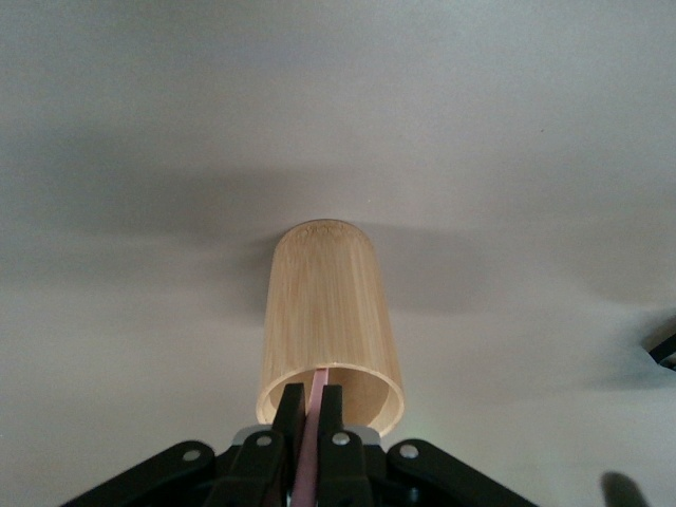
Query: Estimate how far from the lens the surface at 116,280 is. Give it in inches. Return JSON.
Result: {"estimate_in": 12.6}
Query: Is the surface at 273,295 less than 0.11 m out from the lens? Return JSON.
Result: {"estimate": false}
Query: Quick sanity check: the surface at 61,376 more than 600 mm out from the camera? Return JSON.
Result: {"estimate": false}
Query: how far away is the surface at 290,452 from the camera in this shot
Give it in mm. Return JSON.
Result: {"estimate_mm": 126}
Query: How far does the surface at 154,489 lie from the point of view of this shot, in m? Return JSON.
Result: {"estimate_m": 0.096}
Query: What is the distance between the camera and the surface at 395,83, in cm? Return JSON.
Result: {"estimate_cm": 23.5}
